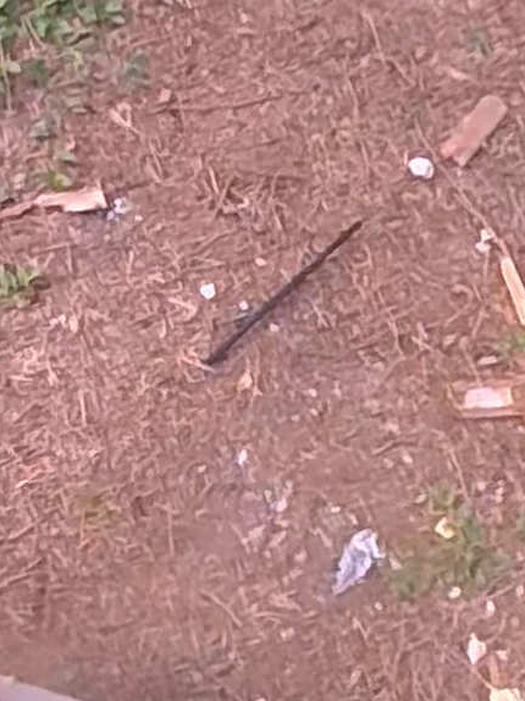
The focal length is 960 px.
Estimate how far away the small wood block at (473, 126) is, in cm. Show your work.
Edges: (500, 97), (448, 160)
Actual size ≈ 7.3 cm
Size in the image = √((500 − 448)² + (160 − 97)²) = 82 px
Distance from the camera = focal length × actual size ÷ size in the image = 960 × 7.3 ÷ 82 = 85.5 cm
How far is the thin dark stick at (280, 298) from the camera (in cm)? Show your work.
Edges: (206, 366), (353, 222)
Actual size ≈ 17.1 cm
Size in the image = √((353 − 206)² + (366 − 222)²) = 206 px
Distance from the camera = focal length × actual size ÷ size in the image = 960 × 17.1 ÷ 206 = 79.7 cm
